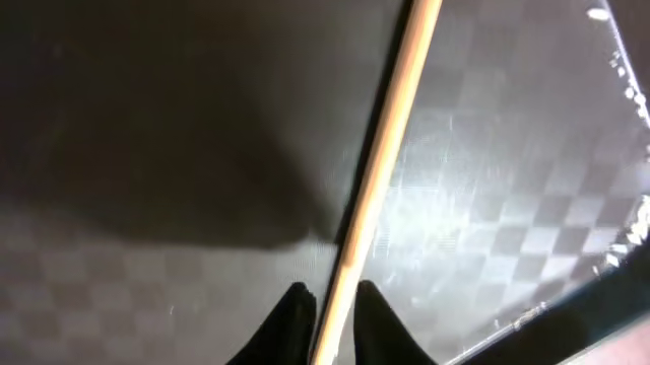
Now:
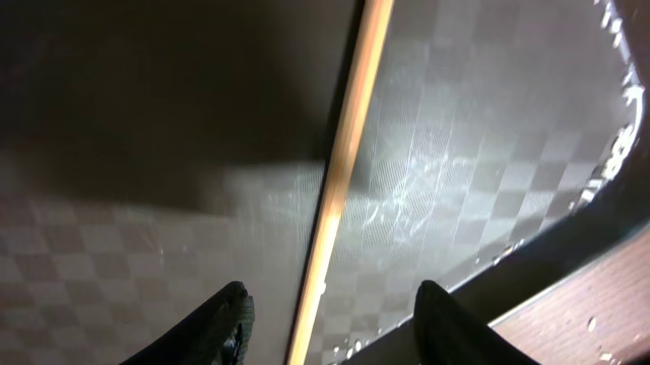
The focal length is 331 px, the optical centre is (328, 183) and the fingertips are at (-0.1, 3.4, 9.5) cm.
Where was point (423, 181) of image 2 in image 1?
[441, 245]
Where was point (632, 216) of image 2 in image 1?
out of view
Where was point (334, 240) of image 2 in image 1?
[352, 299]
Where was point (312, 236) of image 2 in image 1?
[327, 297]
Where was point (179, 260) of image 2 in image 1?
[189, 319]
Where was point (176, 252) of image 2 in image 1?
[186, 312]
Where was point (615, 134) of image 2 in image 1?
[640, 199]
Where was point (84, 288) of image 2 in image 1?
[88, 346]
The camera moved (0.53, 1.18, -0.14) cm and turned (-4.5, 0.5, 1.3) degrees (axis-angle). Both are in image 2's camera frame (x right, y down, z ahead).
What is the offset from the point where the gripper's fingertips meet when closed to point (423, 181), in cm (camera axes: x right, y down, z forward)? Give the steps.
Same point in image 1: (441, 245)
Lens distortion: small
Corrected for the turn = (441, 245) rotated by (4.5, -0.5, -1.3) degrees = (438, 216)
Disparity in y = 216 − 181 = 35 px
Pixels from centre = 216 − 183 = 33 px
Depth = (focal length × move down − pixels from centre × move ahead) ÷ disparity = (331 × 1.18 − 33 × (-0.14)) ÷ 35 = (390.58 − (-4.62)) ÷ 35 = 395.2 ÷ 35 = 11.3 cm
Right of the camera = (x − centre x) × depth ÷ focal length = (423 − 328) × 11.3 ÷ 331 = 3.2 cm
Down from the camera = (y − centre y) × depth ÷ focal length = (181 − 183) × 11.3 ÷ 331 = -0.1 cm
From the fingertips = (right, down, depth) − fingertips = (3.2, -0.1, 11.3) − (-0.1, 3.4, 9.5) = (3.3, -3.5, 1.8) cm
Would the fingertips close on that exact spot? no
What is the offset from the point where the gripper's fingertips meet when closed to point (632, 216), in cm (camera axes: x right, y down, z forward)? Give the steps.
Same point in image 1: out of view, so can't triangulate
Depth by eye ≈ 12.6 cm
Right of the camera = (x − centre x) × depth ÷ focal length = (632 − 328) × 12.6 ÷ 331 = 11.6 cm
Down from the camera = (y − centre y) × depth ÷ focal length = (216 − 183) × 12.6 ÷ 331 = 1.3 cm
From the fingertips = (right, down, depth) − fingertips = (11.6, 1.3, 12.6) − (-0.1, 3.4, 9.5) = (11.7, -2.1, 3.1) cm
Would the fingertips close on that exact spot? no
